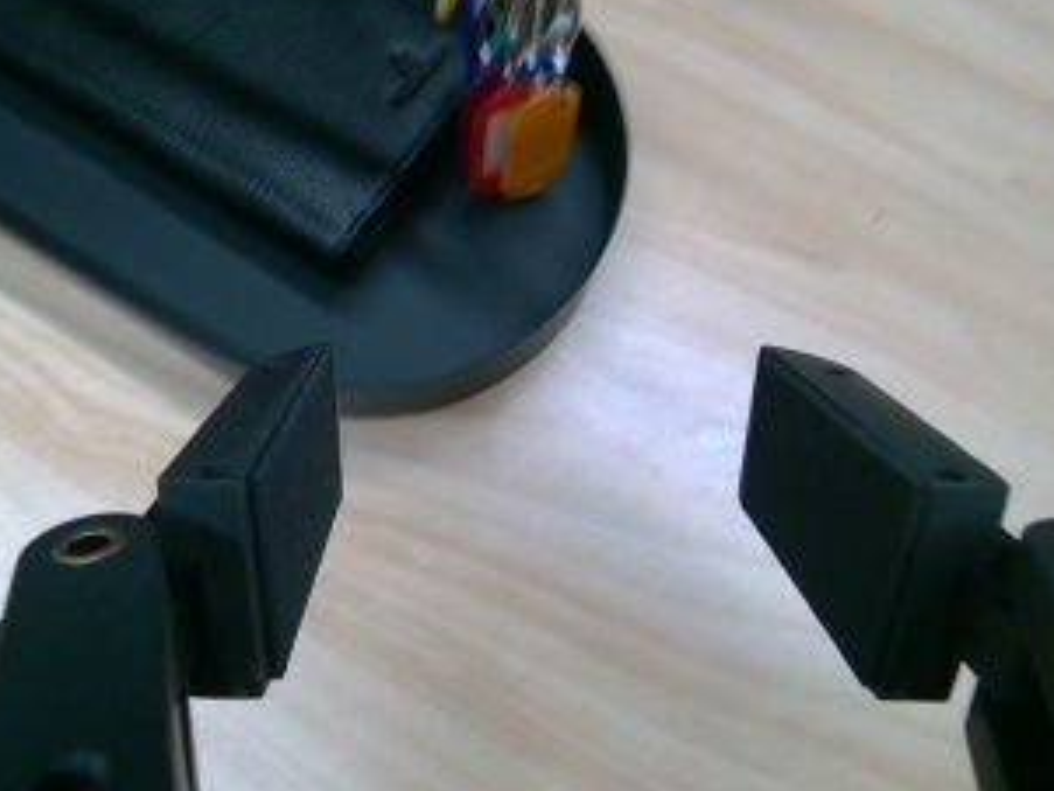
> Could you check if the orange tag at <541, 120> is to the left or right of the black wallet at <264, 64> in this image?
Right
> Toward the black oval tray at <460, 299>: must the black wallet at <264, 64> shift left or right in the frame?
Right
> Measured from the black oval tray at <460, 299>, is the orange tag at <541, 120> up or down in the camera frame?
Up
